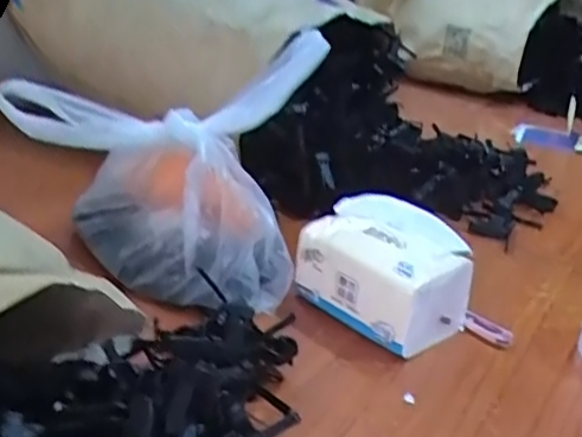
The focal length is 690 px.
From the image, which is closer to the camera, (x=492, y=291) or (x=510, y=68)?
(x=492, y=291)

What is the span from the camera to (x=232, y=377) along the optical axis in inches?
18.75

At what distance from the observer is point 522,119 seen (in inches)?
54.76

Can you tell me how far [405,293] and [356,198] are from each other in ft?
0.42

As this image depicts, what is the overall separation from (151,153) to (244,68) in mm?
181

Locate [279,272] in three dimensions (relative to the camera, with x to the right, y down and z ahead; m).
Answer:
(-0.011, 0.048, 0.620)

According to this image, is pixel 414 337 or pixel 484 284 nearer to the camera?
pixel 414 337

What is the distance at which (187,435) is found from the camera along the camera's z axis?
0.40m

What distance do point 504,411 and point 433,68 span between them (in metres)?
1.06

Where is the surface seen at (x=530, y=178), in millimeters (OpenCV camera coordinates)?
(314, -52, 891)

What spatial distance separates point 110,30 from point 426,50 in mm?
817

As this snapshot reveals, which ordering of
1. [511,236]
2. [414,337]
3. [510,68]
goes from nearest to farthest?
[414,337]
[511,236]
[510,68]

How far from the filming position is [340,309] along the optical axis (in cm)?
59.5

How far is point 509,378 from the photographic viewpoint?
55.6 cm

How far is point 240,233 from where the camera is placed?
602mm

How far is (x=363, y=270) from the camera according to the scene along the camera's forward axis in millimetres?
561

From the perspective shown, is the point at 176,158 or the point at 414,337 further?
the point at 176,158

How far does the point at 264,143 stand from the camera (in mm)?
812

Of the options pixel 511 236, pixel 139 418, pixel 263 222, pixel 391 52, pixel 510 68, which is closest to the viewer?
pixel 139 418

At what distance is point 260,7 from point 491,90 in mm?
712

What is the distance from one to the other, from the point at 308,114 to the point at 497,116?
0.70 m

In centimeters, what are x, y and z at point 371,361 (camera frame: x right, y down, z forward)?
(6.6, 11.7, 56.0)

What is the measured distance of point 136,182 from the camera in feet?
2.14
